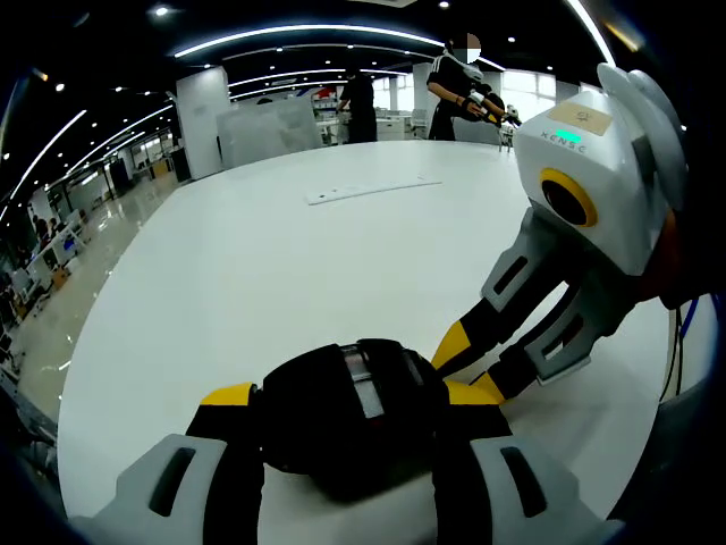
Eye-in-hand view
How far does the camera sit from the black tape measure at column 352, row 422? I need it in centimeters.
Roughly 7.1 cm from the viewpoint.

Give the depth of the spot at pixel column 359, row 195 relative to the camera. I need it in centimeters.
It's roughly 42.9 cm from the lens.

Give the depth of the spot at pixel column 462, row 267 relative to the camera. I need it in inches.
The depth is 10.0 in.

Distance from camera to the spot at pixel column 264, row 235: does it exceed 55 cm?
No

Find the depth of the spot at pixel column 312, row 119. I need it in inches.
Roughly 35.4 in.

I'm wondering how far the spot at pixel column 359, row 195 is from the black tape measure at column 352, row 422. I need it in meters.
Best guess: 0.410 m.

